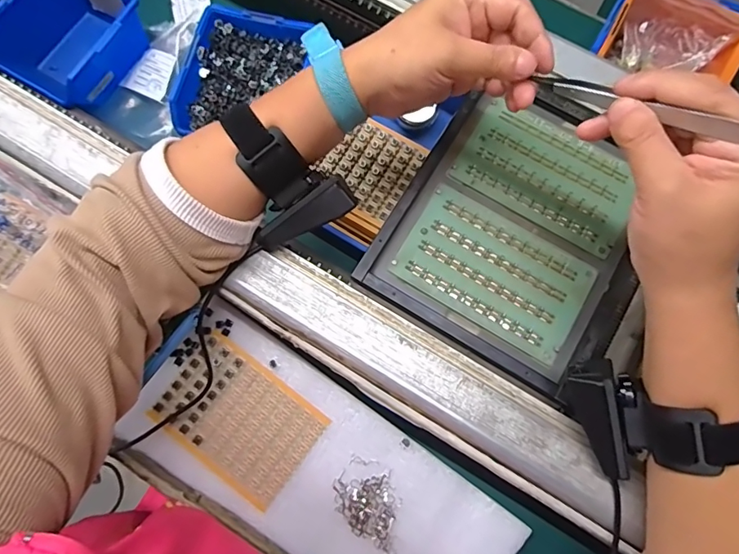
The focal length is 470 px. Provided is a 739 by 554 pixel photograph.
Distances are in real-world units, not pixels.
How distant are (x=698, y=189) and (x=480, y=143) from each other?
7.83 inches

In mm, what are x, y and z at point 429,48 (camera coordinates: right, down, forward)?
(34, -131, 270)

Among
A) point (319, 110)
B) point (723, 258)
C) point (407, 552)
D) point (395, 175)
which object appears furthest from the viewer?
point (395, 175)

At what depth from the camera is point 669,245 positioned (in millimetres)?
218

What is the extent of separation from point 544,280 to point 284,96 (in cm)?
22.7

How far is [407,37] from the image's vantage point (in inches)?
10.74

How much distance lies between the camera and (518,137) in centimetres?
38.4

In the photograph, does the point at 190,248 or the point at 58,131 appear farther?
the point at 58,131

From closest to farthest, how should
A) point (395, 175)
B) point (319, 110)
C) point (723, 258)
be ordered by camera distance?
point (723, 258)
point (319, 110)
point (395, 175)

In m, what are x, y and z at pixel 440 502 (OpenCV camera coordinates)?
(0.055, 0.175, 0.359)

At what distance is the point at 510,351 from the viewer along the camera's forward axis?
33.9cm

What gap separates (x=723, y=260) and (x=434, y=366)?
17.8 centimetres

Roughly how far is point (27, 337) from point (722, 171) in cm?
35.0

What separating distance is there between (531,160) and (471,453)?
0.232 m

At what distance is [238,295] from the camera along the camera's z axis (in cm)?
35.1

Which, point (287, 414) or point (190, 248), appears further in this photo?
point (287, 414)

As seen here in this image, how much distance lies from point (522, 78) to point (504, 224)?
0.116 metres

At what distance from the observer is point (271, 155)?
0.960ft

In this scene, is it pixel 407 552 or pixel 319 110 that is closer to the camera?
pixel 319 110

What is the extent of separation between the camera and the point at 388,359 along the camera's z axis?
328 millimetres

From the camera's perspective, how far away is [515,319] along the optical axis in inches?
13.59

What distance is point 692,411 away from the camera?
0.238 m

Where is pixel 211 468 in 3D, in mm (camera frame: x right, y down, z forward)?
(-126, 153, 373)
